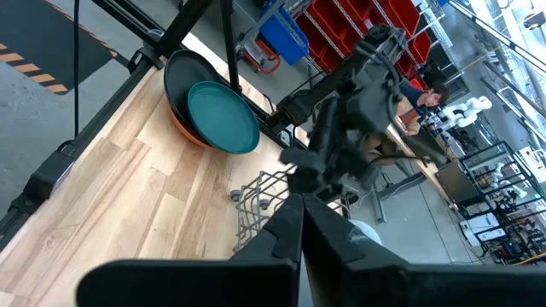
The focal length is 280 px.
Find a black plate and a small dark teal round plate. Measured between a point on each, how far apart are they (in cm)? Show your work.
Black plate: pixel (188, 69), depth ≈ 62.0 cm
Small dark teal round plate: pixel (220, 112), depth ≈ 65.1 cm
Difference across the image ≈ 11.2 cm
Depth difference = 65.1 − 62.0 = 3.1 cm
Total distance = √(difference across the image² + depth difference²) = √(11.2² + 3.1²) = 11.6 cm
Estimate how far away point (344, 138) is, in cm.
40.7
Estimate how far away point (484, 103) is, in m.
3.100
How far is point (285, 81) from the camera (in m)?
3.126
